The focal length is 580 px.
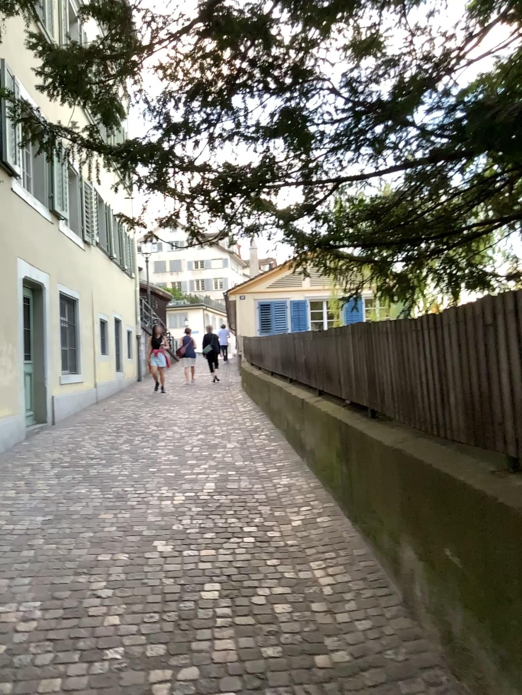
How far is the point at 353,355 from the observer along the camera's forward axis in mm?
4215

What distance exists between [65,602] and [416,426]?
6.69 feet

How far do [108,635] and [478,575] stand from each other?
1707 mm

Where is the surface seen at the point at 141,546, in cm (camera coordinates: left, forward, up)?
(77, 378, -135)

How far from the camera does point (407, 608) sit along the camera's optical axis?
2758mm

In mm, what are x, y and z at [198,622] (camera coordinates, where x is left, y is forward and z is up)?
(298, 2814, -1372)

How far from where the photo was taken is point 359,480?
147 inches

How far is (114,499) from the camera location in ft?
15.5

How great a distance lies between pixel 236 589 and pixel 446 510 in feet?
4.59

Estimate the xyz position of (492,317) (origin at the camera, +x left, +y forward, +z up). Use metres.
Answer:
(-0.87, 2.16, 0.08)

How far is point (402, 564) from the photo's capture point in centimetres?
288

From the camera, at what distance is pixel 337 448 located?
14.2ft

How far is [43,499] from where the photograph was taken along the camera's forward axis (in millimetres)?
4684

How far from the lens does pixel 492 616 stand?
1909mm

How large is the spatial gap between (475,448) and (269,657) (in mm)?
1264

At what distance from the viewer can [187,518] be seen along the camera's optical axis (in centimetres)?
429

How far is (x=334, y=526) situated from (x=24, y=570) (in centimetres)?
199
